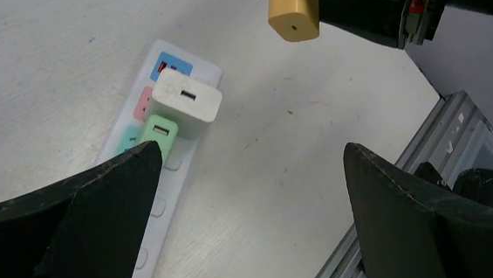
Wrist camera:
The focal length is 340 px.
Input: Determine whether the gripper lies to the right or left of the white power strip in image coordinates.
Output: right
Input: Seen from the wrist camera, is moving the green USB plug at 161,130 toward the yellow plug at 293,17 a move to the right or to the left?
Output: right
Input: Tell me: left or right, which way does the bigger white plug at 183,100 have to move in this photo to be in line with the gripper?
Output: right
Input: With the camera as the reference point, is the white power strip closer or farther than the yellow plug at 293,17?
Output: farther
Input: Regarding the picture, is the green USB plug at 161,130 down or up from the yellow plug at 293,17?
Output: down
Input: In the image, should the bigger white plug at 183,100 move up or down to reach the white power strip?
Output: up
